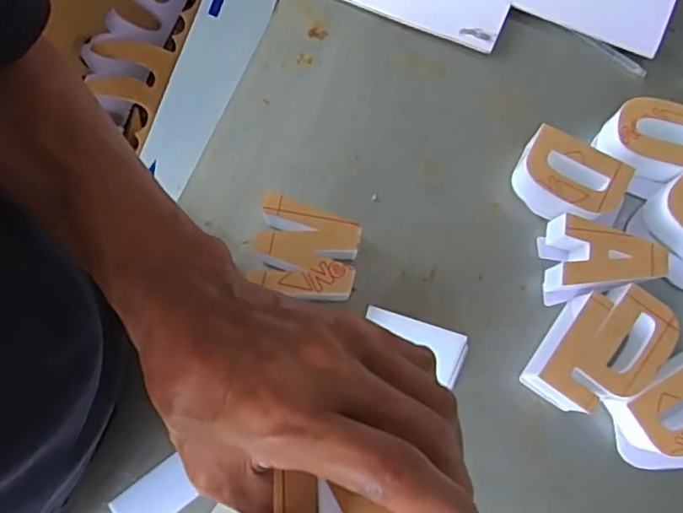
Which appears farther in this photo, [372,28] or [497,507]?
[372,28]

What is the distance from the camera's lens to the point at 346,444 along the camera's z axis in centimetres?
19.5

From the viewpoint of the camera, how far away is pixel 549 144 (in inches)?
19.58

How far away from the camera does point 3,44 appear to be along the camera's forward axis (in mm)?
273

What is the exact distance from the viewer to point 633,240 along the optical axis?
478 millimetres

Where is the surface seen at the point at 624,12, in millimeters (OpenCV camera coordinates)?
(256, -221, 546)

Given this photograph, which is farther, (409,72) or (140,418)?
(409,72)

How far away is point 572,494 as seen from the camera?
1.580ft

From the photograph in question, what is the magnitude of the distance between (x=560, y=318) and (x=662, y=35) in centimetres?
27.7

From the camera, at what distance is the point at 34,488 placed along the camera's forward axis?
31.3 cm

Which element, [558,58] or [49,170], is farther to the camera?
[558,58]

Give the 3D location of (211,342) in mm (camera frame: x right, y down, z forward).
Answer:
(-50, 33, 230)

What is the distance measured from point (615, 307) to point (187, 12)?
118.3 cm

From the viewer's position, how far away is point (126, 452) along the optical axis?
0.49 metres

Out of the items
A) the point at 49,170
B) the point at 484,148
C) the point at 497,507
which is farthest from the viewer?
the point at 484,148

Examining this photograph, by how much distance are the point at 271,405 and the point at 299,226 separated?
294mm

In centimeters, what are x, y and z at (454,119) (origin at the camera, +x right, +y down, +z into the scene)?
(10.1, -12.3, 54.3)

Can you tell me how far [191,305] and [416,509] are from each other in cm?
11.7

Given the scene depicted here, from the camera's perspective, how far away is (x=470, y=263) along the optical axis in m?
0.52

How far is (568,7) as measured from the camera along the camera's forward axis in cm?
55.3

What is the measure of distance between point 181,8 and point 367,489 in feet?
4.42

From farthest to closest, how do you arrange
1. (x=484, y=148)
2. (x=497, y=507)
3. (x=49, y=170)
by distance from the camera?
(x=484, y=148) > (x=497, y=507) > (x=49, y=170)

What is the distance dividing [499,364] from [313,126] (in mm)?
263
